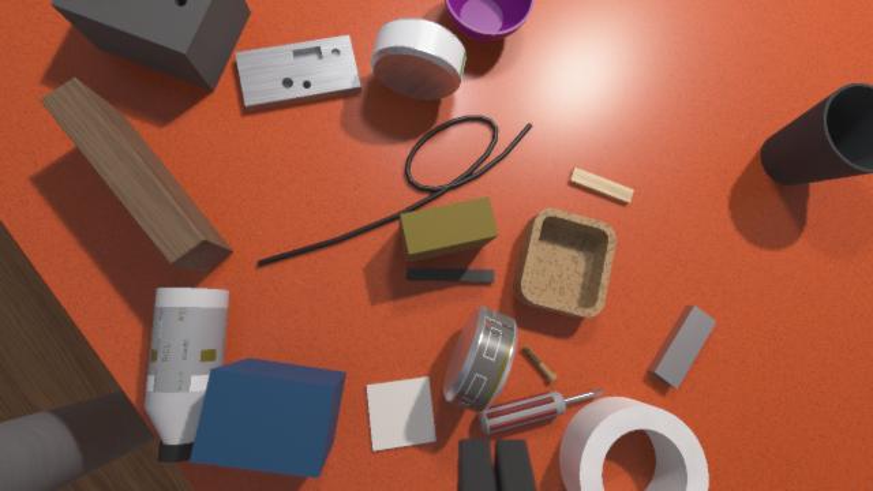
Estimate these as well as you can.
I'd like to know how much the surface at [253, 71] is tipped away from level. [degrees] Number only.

0

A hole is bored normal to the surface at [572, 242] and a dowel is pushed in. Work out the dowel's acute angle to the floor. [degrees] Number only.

90

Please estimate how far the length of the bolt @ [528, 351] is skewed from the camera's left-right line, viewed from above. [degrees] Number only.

48

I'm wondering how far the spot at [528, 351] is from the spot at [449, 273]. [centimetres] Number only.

10

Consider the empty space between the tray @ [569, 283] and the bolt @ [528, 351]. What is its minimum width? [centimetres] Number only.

4

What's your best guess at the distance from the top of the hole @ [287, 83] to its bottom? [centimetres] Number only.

1

